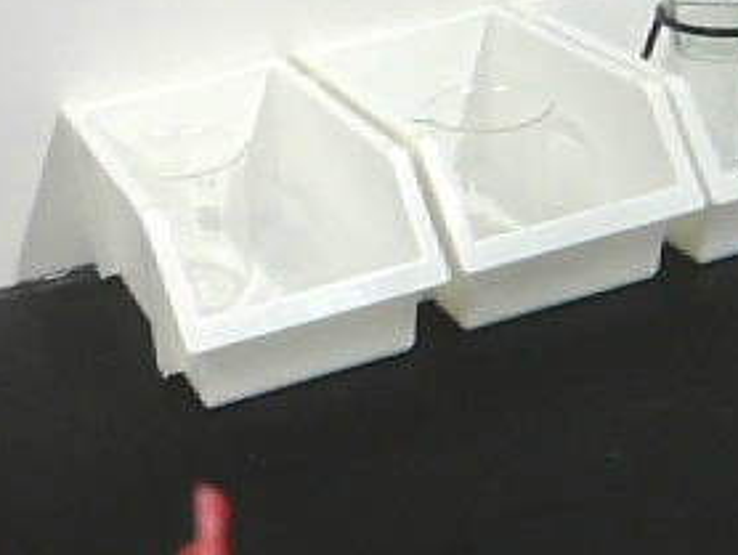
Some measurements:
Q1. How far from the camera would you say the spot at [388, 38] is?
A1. 907 millimeters

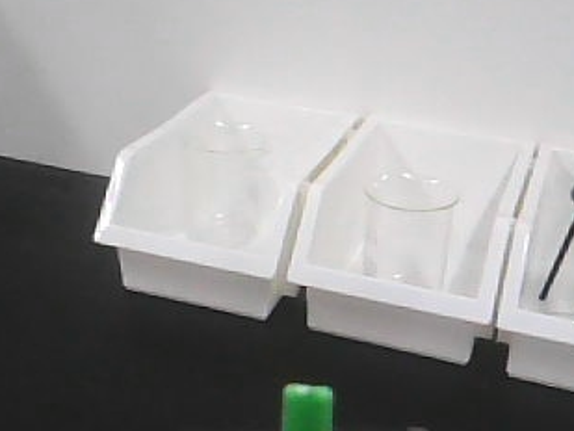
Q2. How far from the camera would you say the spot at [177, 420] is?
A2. 616 millimeters

